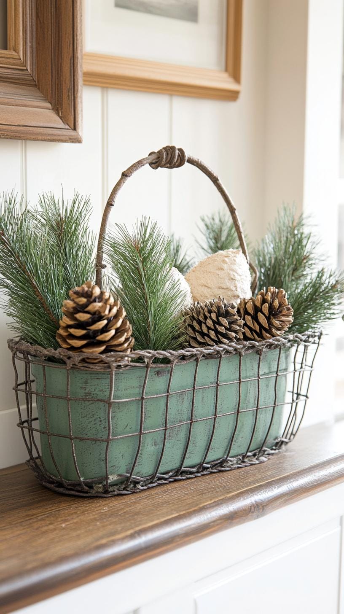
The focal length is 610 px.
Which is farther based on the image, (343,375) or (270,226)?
(343,375)

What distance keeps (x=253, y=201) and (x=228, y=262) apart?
39 cm

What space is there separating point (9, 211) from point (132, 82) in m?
0.33

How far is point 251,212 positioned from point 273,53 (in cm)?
28

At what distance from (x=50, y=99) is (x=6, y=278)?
25cm

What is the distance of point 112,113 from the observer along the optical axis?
0.89 metres

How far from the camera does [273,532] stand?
0.72 m

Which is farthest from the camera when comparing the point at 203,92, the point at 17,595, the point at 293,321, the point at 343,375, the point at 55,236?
the point at 343,375

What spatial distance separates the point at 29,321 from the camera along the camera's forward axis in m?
0.67

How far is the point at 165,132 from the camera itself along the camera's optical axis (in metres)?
0.95

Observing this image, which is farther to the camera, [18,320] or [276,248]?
[276,248]

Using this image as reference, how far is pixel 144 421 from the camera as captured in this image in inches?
26.0

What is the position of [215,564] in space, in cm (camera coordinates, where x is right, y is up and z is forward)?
(5, -28, 66)

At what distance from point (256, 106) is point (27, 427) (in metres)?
0.70

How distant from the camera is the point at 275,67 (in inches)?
42.1

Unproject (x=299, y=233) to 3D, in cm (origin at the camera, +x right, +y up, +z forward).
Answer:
(18, 10, 87)

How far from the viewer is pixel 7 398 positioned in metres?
0.80

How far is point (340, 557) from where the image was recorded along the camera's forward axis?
0.83 metres

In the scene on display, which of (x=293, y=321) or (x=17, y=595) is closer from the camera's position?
(x=17, y=595)

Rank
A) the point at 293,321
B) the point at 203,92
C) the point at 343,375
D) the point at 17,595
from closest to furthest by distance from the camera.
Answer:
the point at 17,595, the point at 293,321, the point at 203,92, the point at 343,375

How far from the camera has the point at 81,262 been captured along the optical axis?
0.70m

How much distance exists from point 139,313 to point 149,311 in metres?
0.02

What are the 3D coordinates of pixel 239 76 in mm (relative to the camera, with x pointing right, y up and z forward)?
(113, 386, 1025)
